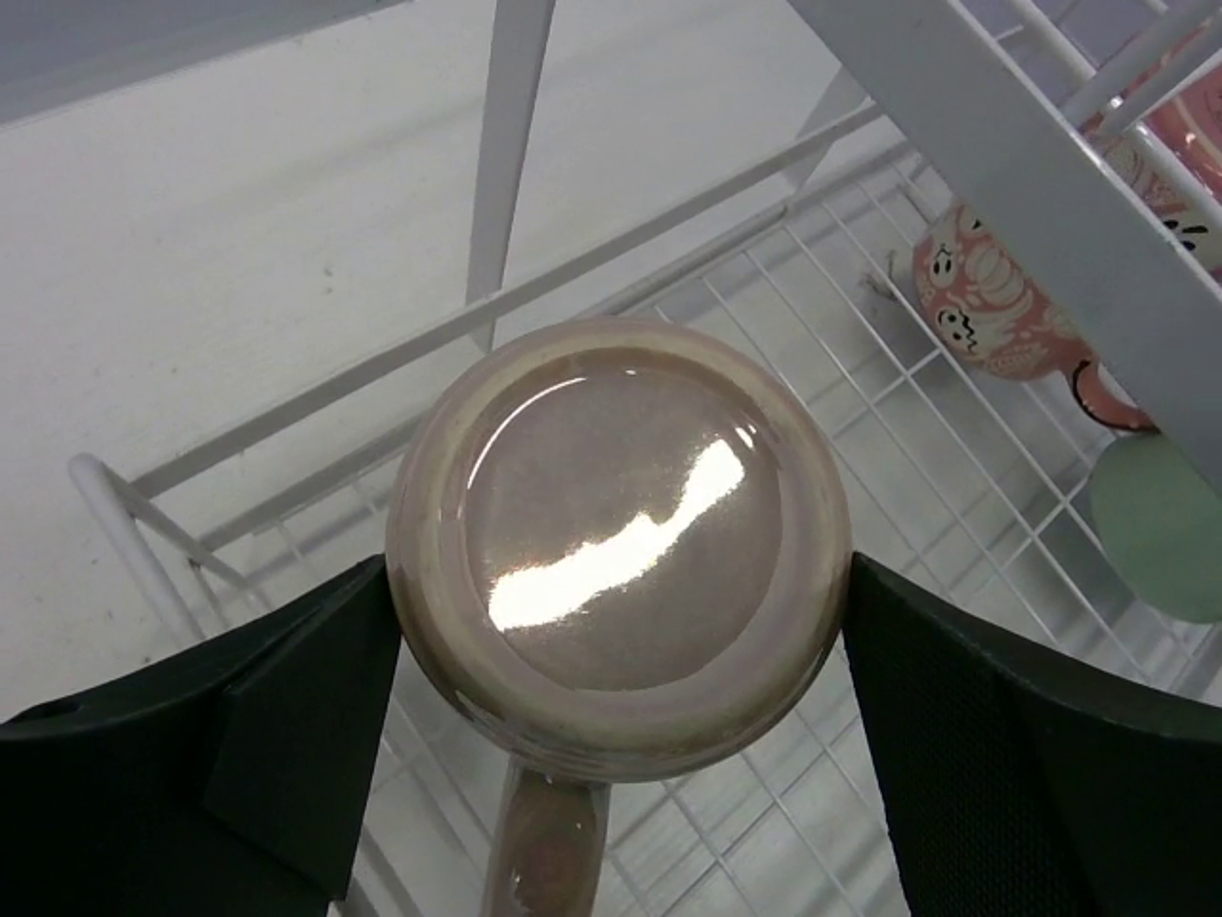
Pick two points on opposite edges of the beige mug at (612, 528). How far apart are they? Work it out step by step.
Actual size ≈ 7.8 cm
Edge pixels: (555, 328), (683, 770)
Size in pixels = √((683 − 555)² + (770 − 328)²) = 460 px
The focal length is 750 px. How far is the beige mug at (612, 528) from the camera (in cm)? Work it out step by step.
Distance = focal length × actual size / size in pixels = 750 × 7.8 / 460 = 12.7 cm
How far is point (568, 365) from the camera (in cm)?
13.5
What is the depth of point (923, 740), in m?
0.106
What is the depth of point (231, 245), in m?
0.305
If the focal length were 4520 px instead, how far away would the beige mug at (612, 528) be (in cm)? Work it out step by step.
Distance = focal length × actual size / size in pixels = 4520 × 7.8 / 460 = 76.6 cm
